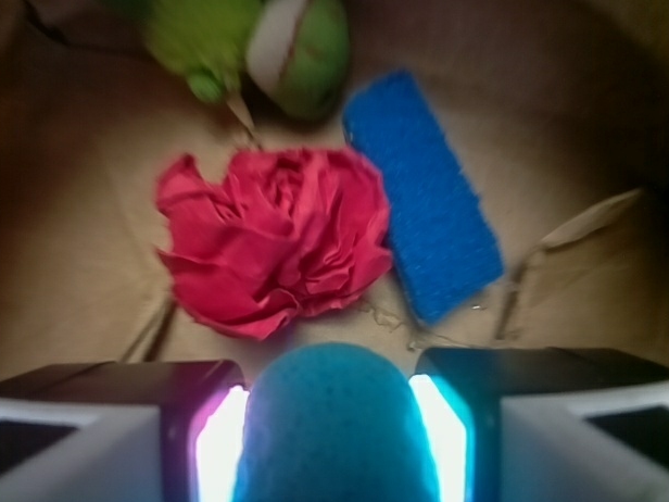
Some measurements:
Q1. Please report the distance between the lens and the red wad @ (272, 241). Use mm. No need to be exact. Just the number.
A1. 75

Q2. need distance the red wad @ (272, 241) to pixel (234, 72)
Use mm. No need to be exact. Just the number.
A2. 64

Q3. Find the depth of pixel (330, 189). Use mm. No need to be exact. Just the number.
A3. 82

